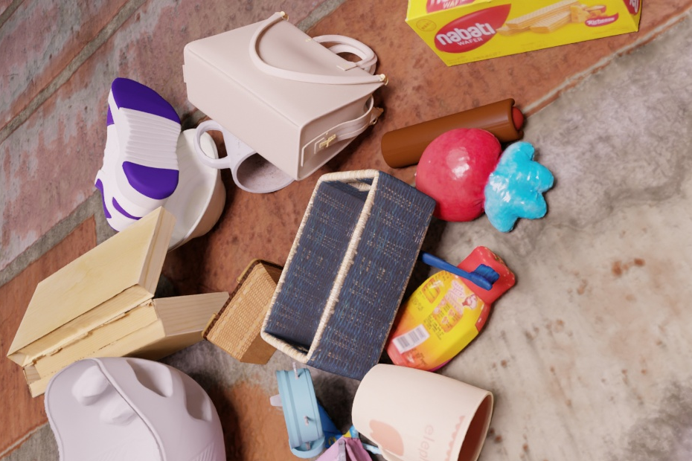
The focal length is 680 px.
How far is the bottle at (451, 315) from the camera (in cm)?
63.3
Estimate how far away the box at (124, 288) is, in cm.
82.8
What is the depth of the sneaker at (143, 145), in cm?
88.7
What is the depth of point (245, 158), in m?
0.781
